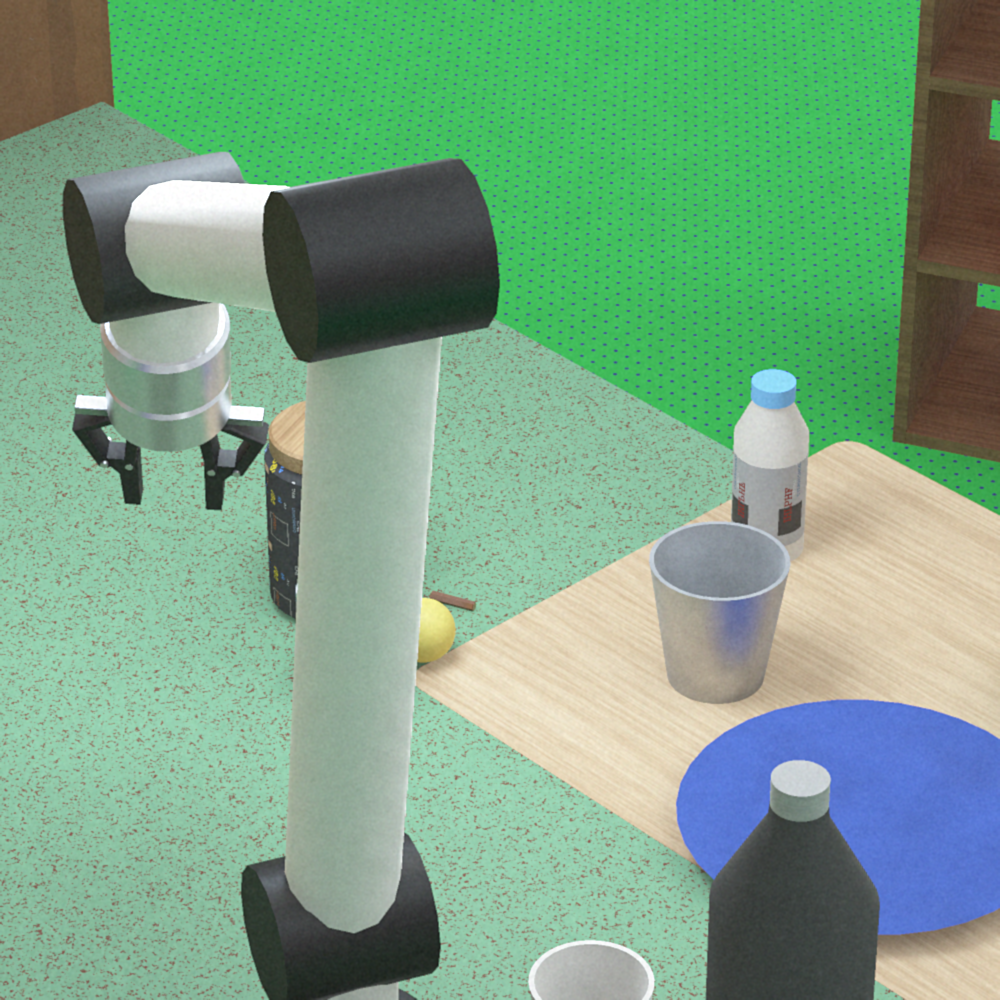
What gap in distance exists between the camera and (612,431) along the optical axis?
109.86 inches

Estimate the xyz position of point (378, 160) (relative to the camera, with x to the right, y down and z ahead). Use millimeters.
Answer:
(-149, -417, 4709)

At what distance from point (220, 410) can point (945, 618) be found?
602 mm

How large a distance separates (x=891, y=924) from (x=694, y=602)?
0.267m

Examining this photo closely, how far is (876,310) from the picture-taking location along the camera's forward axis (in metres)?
4.403

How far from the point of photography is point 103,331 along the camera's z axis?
219.5 cm

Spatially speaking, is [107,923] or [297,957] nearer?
[297,957]

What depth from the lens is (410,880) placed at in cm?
211.4

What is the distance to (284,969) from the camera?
2.094 metres

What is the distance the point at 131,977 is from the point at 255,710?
0.274m

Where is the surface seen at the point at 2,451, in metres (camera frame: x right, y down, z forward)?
(-0.359, -0.035, 2.769)

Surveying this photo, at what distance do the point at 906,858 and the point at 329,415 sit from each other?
674mm

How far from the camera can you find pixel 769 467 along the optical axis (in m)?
2.600

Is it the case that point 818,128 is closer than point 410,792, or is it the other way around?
point 410,792

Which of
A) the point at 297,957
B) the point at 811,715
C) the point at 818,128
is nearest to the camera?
the point at 297,957

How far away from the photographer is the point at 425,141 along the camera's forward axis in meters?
4.750

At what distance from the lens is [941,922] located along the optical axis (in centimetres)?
230.1
